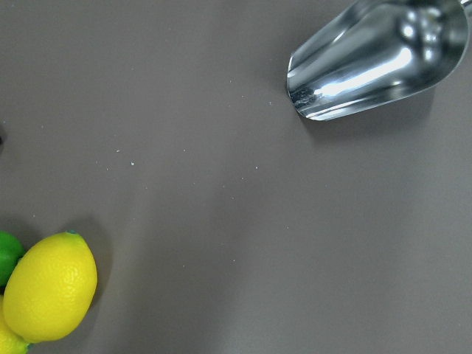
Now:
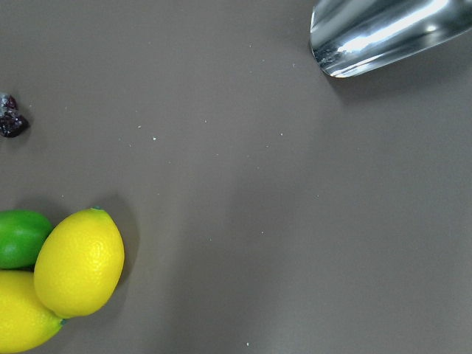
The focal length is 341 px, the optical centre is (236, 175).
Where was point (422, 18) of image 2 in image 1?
[389, 72]
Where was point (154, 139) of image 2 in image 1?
[132, 164]
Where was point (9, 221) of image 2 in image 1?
out of view
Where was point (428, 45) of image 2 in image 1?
[392, 98]
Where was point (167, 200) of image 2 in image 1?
[142, 225]
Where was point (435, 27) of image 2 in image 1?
[400, 82]
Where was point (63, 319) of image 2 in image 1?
[31, 344]
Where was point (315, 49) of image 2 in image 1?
[291, 91]
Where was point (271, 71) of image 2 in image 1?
[250, 107]
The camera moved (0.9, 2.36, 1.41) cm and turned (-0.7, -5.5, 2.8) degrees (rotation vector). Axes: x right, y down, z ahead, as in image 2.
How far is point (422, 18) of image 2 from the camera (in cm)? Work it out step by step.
Same point in image 1: (389, 72)
Lens distortion: small
Without the rotation = (389, 72) rotated by (0.7, 5.5, -2.8) degrees = (425, 54)
Shift in y = 54 − 18 = 36 px
Pixels from centre = 54 − 175 = -121 px
Depth = (focal length × move down − pixels from centre × move ahead) / shift = (341 × 2.36 − (-121) × 1.41) / 36 = (804.76 − (-170.61)) / 36 = 975.37 / 36 = 27.1 cm
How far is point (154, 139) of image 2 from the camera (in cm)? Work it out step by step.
Same point in image 1: (132, 164)
Lens distortion: small
Without the rotation = (132, 164) rotated by (0.7, 5.5, -2.8) degrees = (166, 164)
Shift in y = 164 − 139 = 25 px
Pixels from centre = 164 − 175 = -11 px
Depth = (focal length × move down − pixels from centre × move ahead) / shift = (341 × 2.36 − (-11) × 1.41) / 25 = (804.76 − (-15.51)) / 25 = 820.27 / 25 = 32.8 cm
